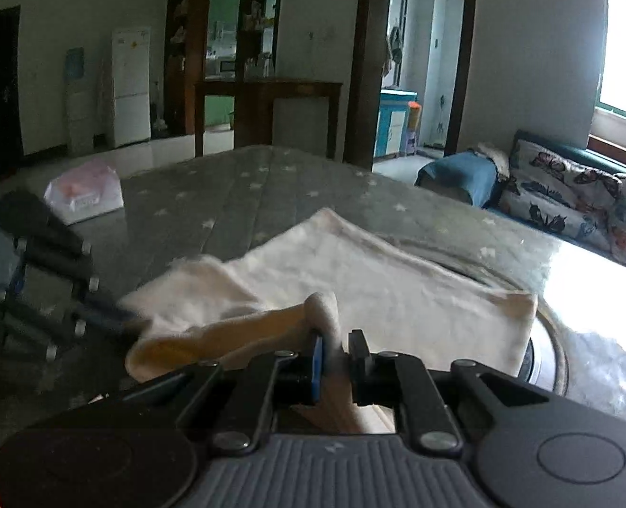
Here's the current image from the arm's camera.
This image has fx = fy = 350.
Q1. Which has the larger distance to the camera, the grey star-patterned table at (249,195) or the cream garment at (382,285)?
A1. the grey star-patterned table

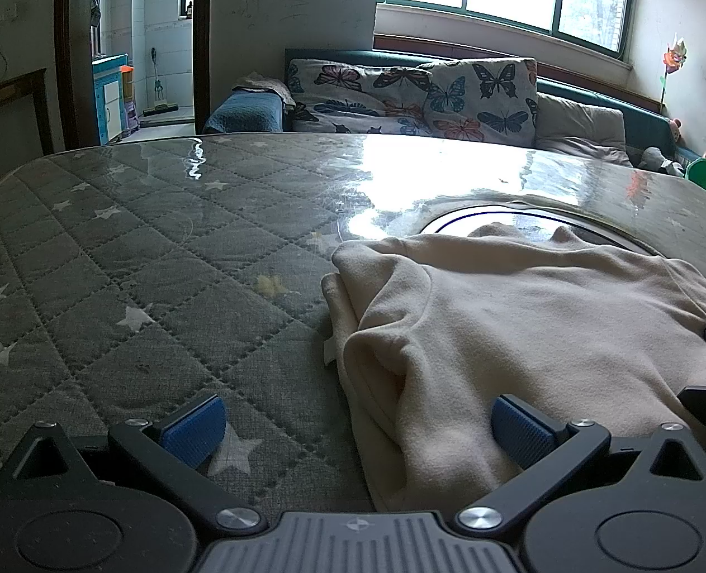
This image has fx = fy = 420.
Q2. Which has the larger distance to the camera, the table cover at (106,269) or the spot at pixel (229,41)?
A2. the spot at pixel (229,41)

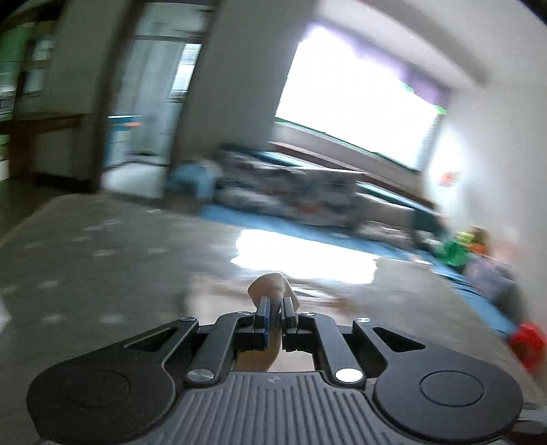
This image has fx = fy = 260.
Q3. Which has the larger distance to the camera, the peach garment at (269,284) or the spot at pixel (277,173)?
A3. the spot at pixel (277,173)

